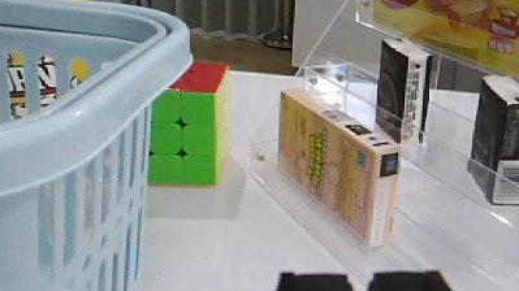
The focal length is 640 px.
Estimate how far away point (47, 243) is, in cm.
25.1
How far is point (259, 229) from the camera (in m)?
0.521
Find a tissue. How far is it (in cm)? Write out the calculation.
Position in the image: (505, 138)
Opposite edges: (494, 204), (511, 81)
Apparent size = √((511 − 494)² + (204 − 81)²) = 124 px
Real size ≈ 8.2 cm
Depth = focal length × real size / apparent size = 640 × 8.2 / 124 = 42.3 cm
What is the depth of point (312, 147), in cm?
54.2
